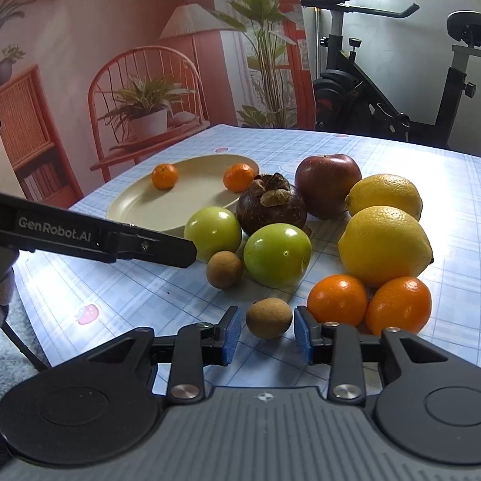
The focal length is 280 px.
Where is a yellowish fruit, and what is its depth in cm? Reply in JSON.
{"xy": [383, 244], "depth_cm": 15.7}
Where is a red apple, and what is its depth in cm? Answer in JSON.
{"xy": [323, 179], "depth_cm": 22.9}
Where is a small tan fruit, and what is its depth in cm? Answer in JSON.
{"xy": [268, 318], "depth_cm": 13.2}
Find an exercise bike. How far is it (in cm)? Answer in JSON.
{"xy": [350, 104], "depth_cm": 99.7}
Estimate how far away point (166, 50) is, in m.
0.708
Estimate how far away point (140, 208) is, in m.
0.323
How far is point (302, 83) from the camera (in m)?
1.012
